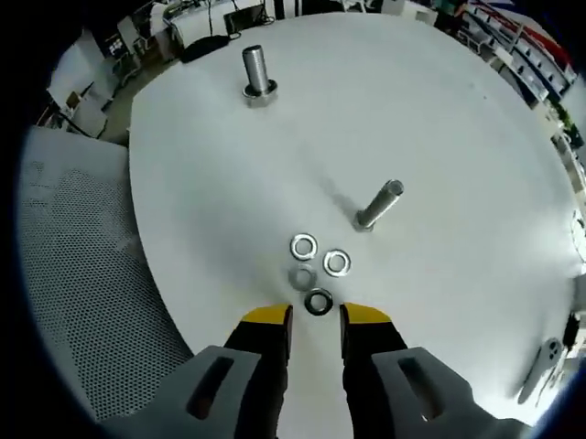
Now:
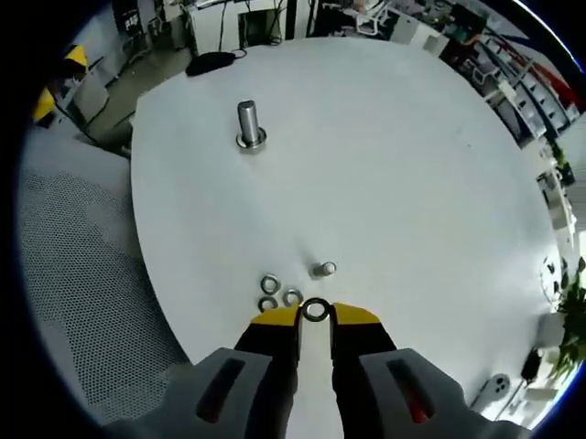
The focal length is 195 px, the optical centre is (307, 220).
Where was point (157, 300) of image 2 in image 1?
[158, 290]
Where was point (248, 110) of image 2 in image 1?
[255, 53]
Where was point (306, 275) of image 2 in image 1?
[348, 227]
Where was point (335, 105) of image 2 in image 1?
[344, 60]
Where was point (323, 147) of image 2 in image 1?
[341, 93]
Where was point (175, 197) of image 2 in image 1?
[176, 165]
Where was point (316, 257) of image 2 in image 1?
[355, 202]
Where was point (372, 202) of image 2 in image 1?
[407, 141]
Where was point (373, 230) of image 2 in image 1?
[416, 170]
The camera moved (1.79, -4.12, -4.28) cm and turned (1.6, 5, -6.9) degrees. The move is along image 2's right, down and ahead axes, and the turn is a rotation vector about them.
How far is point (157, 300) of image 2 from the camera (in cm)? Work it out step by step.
Same point in image 1: (158, 290)
Lens distortion: too large to triangulate
Depth by eye ≈ 15.7 cm
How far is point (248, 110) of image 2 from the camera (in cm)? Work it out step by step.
Same point in image 1: (255, 53)
Lens distortion: too large to triangulate
Depth by eye ≈ 16.0 cm
